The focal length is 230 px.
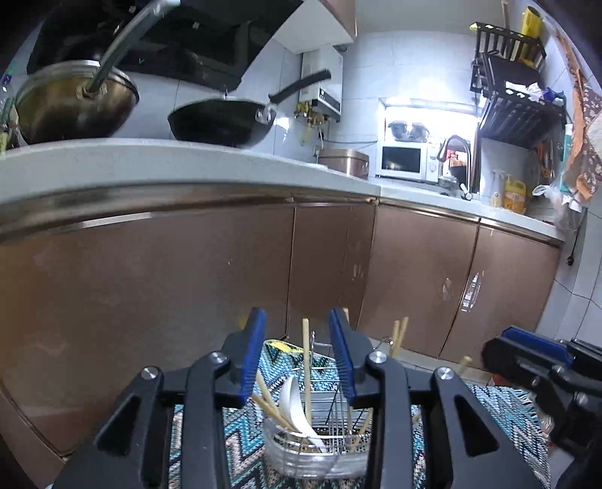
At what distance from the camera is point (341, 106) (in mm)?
1427

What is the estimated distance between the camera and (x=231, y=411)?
0.858ft

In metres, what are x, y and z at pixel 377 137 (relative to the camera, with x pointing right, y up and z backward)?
(0.544, 0.788, -1.361)

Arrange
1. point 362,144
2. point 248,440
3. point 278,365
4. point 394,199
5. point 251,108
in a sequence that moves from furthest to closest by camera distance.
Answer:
point 362,144 > point 394,199 > point 251,108 > point 278,365 > point 248,440

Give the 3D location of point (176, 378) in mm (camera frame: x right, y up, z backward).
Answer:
(-45, -47, -68)

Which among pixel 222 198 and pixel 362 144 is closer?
pixel 222 198

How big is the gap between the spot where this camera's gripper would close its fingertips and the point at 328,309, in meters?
0.62

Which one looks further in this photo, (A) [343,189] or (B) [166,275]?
(A) [343,189]

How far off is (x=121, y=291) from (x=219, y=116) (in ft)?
1.52

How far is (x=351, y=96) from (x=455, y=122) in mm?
770

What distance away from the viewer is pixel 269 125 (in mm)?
574

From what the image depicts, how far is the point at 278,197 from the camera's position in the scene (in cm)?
39.7

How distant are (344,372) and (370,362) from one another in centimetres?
1.2

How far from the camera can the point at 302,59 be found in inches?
43.21

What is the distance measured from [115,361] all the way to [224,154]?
0.30m

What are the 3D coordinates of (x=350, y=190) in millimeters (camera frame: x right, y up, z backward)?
(151, 181, -638)

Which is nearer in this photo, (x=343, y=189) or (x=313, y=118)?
(x=343, y=189)

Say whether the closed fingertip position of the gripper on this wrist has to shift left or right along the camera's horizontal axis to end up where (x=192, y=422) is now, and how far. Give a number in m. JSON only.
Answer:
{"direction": "left", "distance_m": 0.030}

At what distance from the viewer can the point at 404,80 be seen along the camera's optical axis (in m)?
1.15

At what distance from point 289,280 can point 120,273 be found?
1.122 ft

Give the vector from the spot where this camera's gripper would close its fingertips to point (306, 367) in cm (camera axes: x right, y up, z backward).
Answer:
(0.8, -7.1, -6.4)

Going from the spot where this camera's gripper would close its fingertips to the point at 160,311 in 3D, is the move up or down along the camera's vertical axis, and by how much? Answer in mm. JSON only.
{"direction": "down", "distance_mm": 39}

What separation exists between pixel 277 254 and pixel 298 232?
0.08m

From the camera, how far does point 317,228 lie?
0.54m

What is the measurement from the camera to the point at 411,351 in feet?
3.09

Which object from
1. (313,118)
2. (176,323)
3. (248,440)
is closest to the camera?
(248,440)

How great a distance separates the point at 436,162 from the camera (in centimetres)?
112.8
